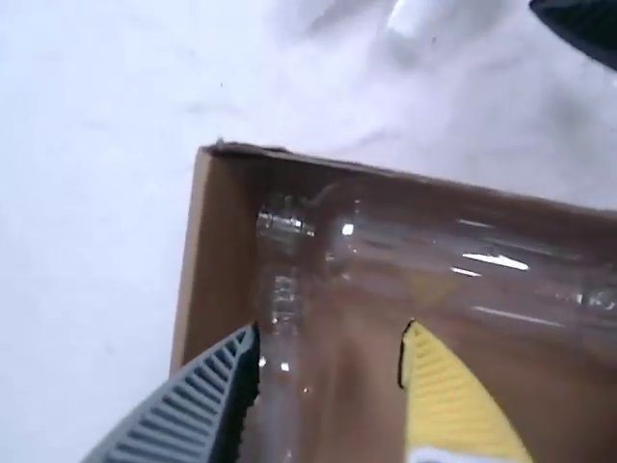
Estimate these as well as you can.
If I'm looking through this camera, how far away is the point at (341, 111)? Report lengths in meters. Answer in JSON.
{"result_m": 0.150}
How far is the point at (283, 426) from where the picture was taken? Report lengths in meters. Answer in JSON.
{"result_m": 0.179}
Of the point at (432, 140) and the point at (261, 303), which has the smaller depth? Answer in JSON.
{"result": "point at (432, 140)"}
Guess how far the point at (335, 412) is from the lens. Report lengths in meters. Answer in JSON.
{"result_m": 0.178}
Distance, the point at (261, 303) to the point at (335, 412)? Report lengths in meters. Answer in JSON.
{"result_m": 0.055}
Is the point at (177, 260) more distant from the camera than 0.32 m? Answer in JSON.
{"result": false}
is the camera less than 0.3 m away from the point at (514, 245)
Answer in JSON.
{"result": true}
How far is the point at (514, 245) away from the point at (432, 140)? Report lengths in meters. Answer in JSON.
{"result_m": 0.045}
